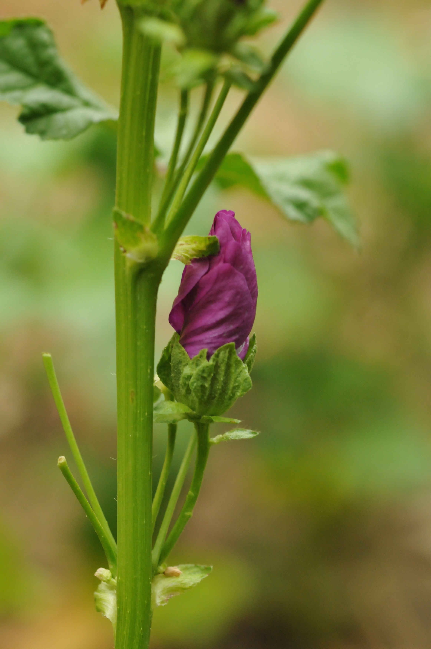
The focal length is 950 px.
Can you tell how far the green stem segment @ (75, 445) is from the camera?
Answer: The camera sees the green stem segment @ (75, 445) at a depth of 167 mm.
Can you tell how far the main plant stem @ (137, 343) is from the camera?
Answer: The camera sees the main plant stem @ (137, 343) at a depth of 154 mm.
Can you tell how far the purple flower bud is from the camera?
Answer: The camera sees the purple flower bud at a depth of 158 mm.
Can you tell how far the spot at pixel (225, 290) is from the camera?
Answer: The camera sees the spot at pixel (225, 290) at a depth of 158 mm.
Can you tell how far the spot at pixel (321, 185) is from the camera?
Answer: The camera sees the spot at pixel (321, 185) at a depth of 250 mm.
